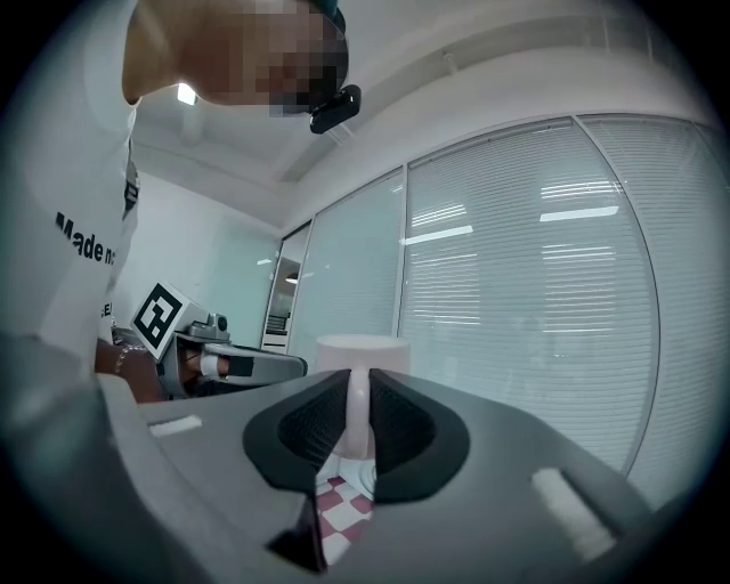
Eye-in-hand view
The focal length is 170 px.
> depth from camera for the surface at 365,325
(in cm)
Approximately 106.7 centimetres.
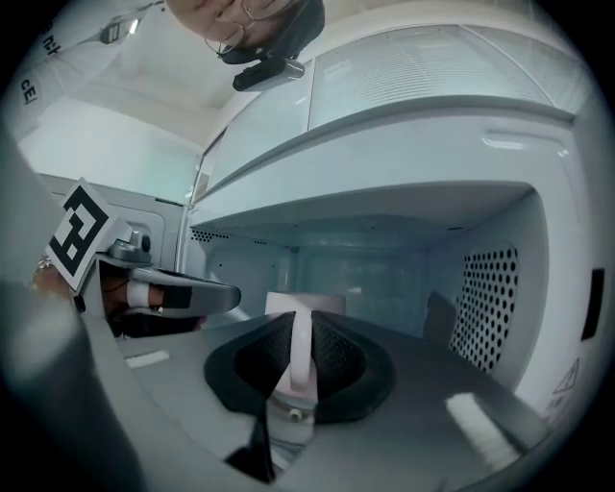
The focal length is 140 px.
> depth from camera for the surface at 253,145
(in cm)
Approximately 89.4 centimetres.
